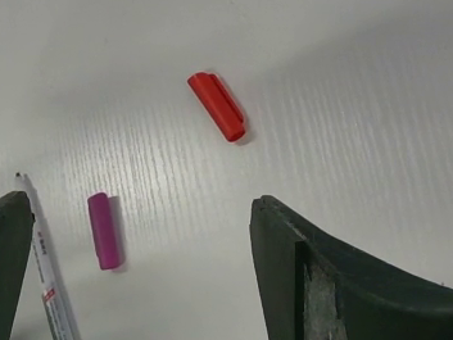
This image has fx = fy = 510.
<question>A horizontal line sweeps down the photo from the top edge. Which of the magenta cap at (105, 243) or the red cap at (205, 84) does it touch first?</question>
<answer>the red cap</answer>
<question>As a shutter curtain closes across the frame starting from the left, which is hidden last, the red cap at (205, 84) or the magenta cap at (105, 243)?</question>
<answer>the red cap</answer>
<question>To make the magenta cap at (105, 243) bump the red cap at (205, 84) by a sideways shove, should the shove go rightward or leftward, as the camera sees it?</question>
<answer>rightward</answer>
